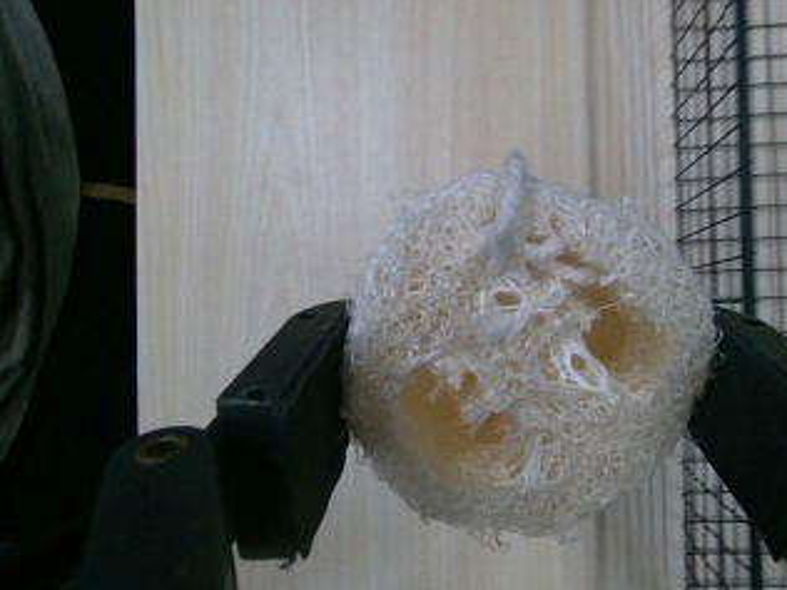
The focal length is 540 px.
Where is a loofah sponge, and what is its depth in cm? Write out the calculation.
Position in the image: (531, 337)
Edges: (360, 287), (681, 429)
Apparent size = √((681 - 360)² + (429 - 287)²) = 351 px
Physical size ≈ 4.9 cm
Depth = focal length × physical size / apparent size = 540 × 4.9 / 351 = 7.5 cm
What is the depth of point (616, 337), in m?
0.074
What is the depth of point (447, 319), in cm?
7.0
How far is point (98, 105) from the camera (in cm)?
35.9
